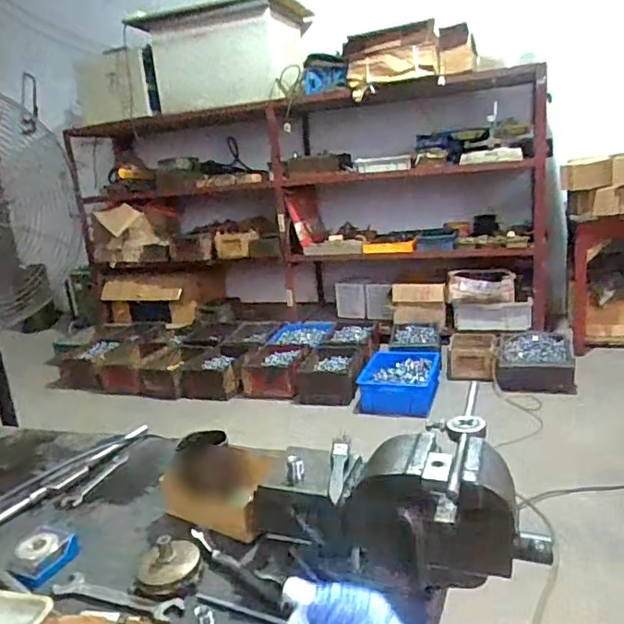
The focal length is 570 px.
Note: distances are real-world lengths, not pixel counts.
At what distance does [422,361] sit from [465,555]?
2096 millimetres

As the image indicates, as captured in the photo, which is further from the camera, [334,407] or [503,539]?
[334,407]

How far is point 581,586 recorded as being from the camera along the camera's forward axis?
145.8 centimetres

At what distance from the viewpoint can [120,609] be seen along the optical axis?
2.138 ft

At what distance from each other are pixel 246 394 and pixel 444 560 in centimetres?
226.6

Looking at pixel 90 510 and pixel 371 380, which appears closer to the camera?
pixel 90 510

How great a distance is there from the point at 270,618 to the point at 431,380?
194.5 centimetres

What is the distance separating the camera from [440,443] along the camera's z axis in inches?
26.58

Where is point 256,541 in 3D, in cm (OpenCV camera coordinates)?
(-7.4, 30.2, 74.5)

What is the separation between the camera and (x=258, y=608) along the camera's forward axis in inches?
24.77

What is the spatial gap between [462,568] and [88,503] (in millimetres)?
570

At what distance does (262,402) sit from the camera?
2844mm

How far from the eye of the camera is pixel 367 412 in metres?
2.601

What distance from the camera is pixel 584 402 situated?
103.28 inches

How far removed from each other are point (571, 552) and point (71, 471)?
1.339 m

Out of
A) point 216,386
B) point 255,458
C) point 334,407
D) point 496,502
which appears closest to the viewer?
point 496,502

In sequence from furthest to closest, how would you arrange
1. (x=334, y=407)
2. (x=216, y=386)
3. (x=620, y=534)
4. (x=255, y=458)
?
1. (x=216, y=386)
2. (x=334, y=407)
3. (x=620, y=534)
4. (x=255, y=458)

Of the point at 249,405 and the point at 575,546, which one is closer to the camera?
the point at 575,546

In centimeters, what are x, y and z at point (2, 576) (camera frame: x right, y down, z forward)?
(-38.7, 33.1, 70.7)

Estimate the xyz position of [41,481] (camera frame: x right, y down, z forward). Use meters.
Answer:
(-0.439, 0.275, 0.917)

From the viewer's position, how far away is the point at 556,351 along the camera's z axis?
2702mm

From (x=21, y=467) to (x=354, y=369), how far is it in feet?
5.948

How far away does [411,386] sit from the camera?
2.523 metres
